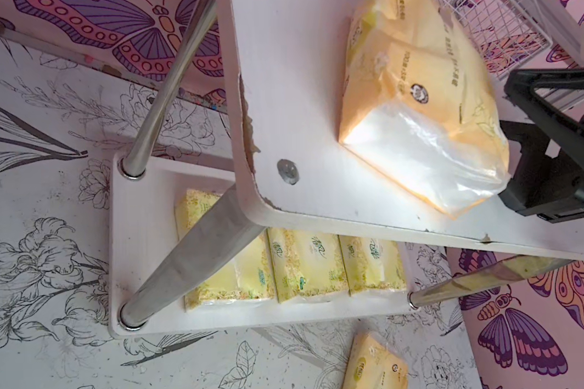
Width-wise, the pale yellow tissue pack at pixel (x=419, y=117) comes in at 12.0 centimeters.
